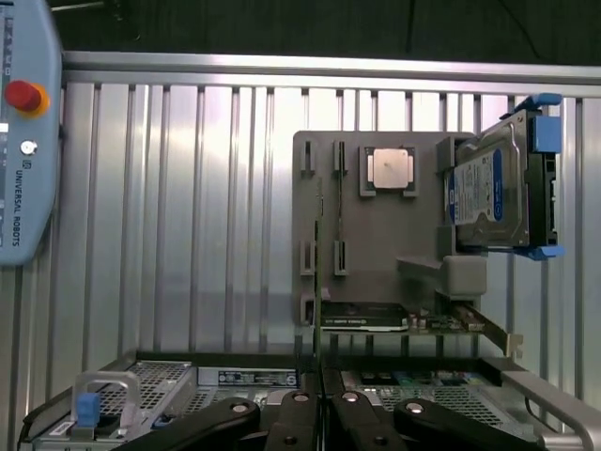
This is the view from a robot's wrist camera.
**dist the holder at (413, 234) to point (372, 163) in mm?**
Approximately 91 mm.

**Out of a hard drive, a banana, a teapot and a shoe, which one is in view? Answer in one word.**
Drive

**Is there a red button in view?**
Yes, there is.

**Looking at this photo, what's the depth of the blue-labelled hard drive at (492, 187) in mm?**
Approximately 309 mm.

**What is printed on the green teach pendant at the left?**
The pendant is blue; it says UNIVERSAL ROBOTS.

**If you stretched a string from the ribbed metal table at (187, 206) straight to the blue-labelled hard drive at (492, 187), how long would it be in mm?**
Approximately 309 mm.

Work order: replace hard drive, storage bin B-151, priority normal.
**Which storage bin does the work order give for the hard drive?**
The work order gives storage bin B-151.

